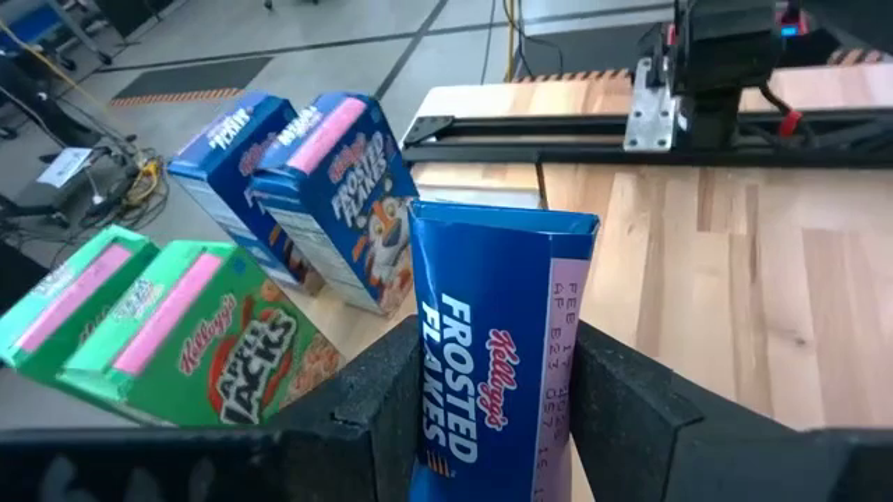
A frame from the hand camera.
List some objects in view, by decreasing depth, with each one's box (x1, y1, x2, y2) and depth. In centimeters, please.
- black floor mat: [110, 57, 272, 106]; 332.3 cm
- green cereal box: [0, 226, 158, 397]; 19.2 cm
- green cereal box: [61, 241, 343, 425]; 18.5 cm

